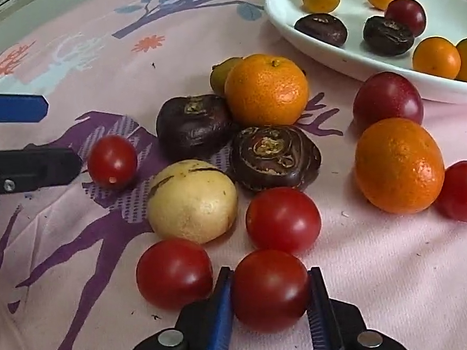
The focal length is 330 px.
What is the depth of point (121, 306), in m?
0.126
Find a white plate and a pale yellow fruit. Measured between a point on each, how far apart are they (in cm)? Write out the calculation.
White plate: at (453, 18), depth ~ 28.5 cm
Pale yellow fruit: at (191, 195), depth ~ 12.8 cm
Difference across the image ~ 30.7 cm
Depth difference = 28.5 - 12.8 = 15.7 cm
Total distance = sqrt(difference across the image**2 + depth difference**2) = sqrt(30.7**2 + 15.7**2) = 34.5 cm
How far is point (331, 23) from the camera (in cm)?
22.4
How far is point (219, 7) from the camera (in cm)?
31.8
